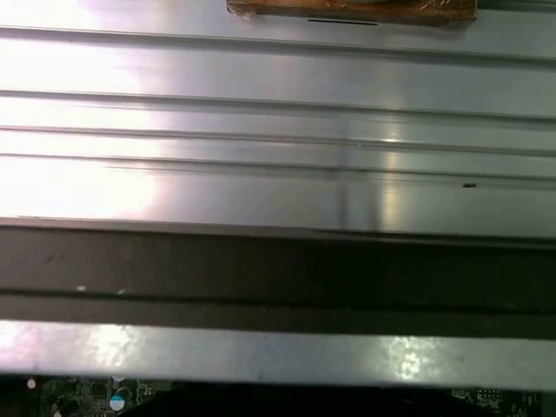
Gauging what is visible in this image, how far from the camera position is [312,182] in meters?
0.227

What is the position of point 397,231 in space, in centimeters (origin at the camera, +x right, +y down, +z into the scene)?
(8.1, 1.3, 22.9)

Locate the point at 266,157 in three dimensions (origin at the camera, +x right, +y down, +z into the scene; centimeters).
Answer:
(-0.6, -3.5, 22.5)

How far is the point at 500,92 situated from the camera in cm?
22.5

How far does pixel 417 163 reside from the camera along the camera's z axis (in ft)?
0.749

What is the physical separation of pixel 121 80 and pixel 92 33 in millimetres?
35

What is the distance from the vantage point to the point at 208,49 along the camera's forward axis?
0.716ft

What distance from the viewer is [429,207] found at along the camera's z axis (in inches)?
9.05

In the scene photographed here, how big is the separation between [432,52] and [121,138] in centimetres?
20.9

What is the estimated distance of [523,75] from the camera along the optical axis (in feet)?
0.738

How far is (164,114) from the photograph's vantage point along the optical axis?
0.721ft

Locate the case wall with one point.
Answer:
(261,269)

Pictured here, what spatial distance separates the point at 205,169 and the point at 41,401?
0.159 meters

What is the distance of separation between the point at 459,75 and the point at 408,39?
4.1 cm

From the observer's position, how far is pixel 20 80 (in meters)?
0.215
